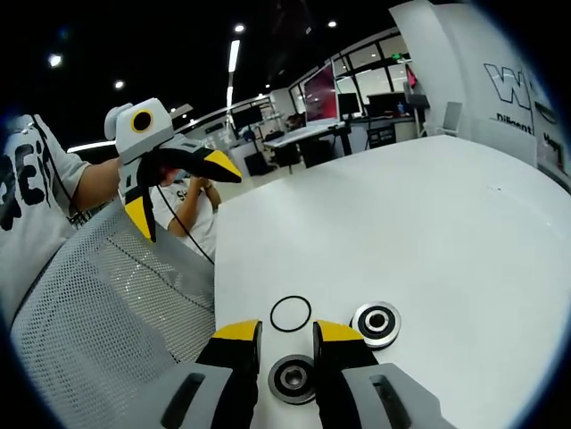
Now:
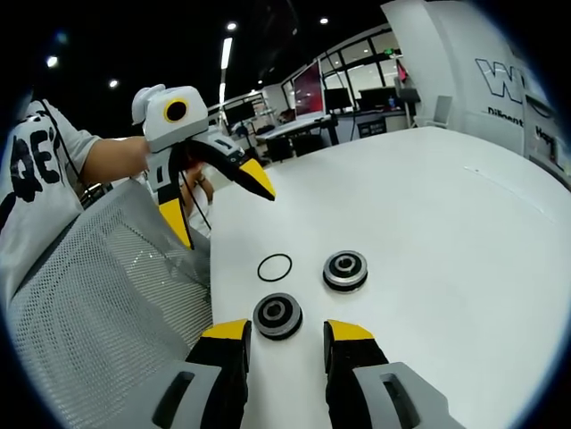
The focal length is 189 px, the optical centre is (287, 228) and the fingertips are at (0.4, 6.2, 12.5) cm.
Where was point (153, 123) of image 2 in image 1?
[123, 135]
